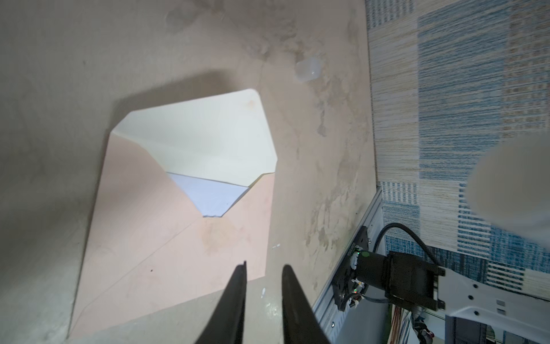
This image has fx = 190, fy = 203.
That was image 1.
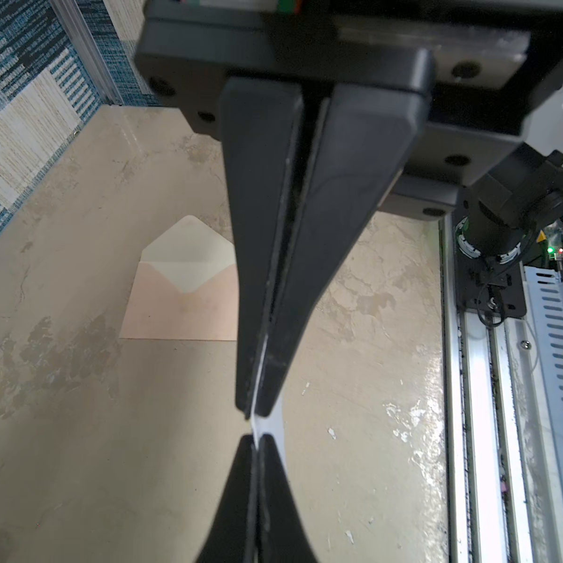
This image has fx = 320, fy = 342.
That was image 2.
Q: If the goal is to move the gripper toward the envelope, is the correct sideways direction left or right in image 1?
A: Left
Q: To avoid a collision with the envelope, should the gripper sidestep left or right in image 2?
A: Right
